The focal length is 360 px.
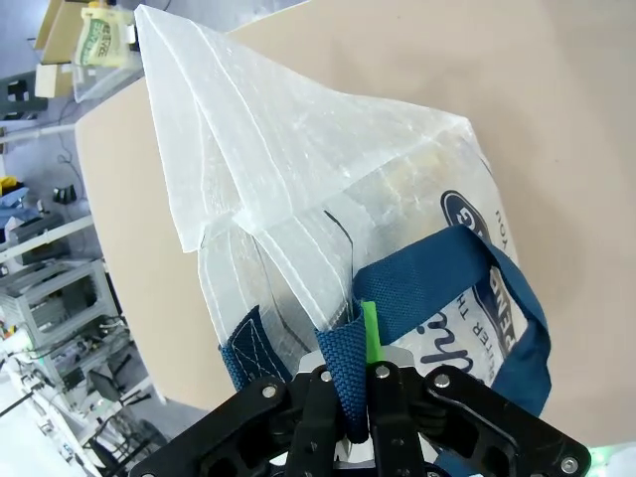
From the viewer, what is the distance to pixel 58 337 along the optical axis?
1.41 meters

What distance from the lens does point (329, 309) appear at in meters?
0.12

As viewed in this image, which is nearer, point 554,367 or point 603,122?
point 603,122

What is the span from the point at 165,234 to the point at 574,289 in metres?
0.54

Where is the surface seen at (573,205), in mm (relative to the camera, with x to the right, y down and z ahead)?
(243, -38, 291)

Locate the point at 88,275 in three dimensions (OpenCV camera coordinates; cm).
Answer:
(-126.8, 16.9, 166.3)

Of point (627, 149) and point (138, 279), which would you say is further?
point (138, 279)

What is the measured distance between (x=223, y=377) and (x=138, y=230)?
275 mm

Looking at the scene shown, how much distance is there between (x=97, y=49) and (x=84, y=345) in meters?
1.45

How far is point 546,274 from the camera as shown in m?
0.32

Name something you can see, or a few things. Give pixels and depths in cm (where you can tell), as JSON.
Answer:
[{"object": "navy handle strap", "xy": [343, 363], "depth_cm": 10.8}, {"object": "bag", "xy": [328, 190]}]

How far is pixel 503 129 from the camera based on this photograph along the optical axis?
0.987 ft

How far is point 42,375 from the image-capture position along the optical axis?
4.394 ft

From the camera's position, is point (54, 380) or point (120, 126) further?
point (54, 380)

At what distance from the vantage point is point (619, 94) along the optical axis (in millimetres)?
239

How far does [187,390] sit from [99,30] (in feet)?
4.81

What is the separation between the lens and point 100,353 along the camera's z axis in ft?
4.96

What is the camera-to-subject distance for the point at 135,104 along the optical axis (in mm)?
468
